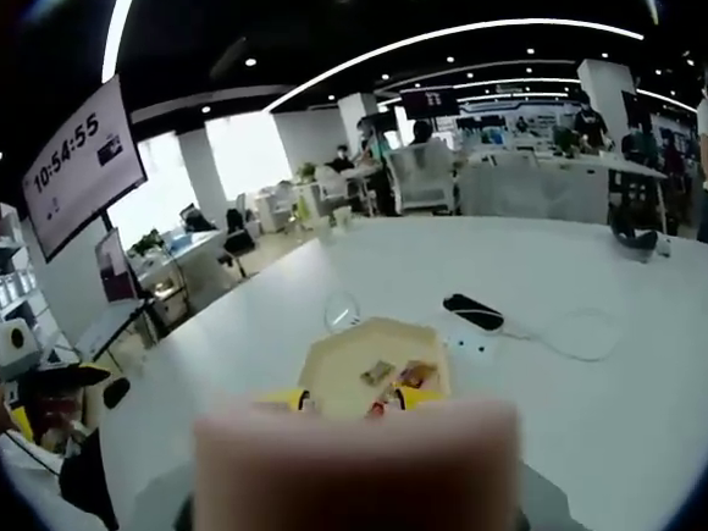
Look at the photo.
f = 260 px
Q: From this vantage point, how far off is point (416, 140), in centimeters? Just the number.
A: 216.5
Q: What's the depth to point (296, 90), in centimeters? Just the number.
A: 408.4
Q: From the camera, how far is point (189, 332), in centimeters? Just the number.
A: 57.9
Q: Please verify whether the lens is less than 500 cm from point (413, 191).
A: yes
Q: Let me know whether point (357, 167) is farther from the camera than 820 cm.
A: no
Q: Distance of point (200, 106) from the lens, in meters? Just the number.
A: 3.460
